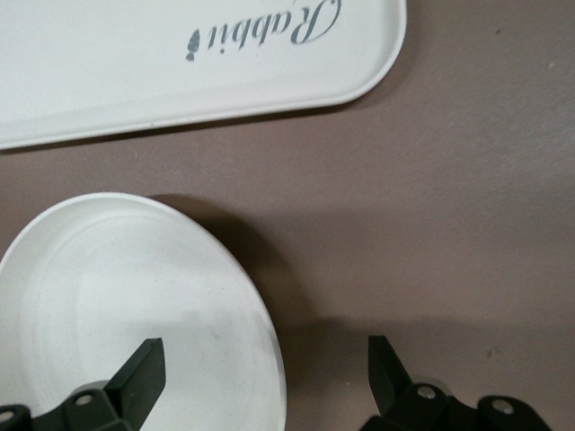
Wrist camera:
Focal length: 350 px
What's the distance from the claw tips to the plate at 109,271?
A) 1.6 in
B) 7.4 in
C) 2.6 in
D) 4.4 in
D) 4.4 in
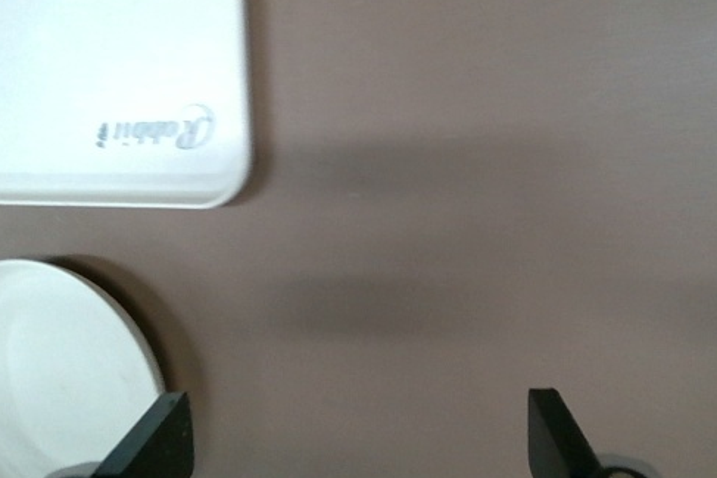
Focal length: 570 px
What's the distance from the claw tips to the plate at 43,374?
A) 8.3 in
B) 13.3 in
B) 13.3 in
